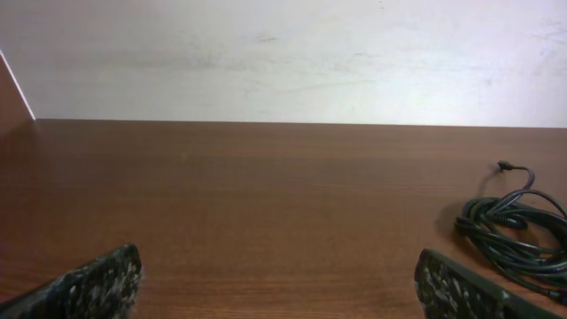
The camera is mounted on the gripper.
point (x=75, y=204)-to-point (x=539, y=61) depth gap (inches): 6.9
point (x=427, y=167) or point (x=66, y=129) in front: point (x=427, y=167)
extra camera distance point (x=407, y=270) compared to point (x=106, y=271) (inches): 8.9
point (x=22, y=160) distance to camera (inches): 18.7
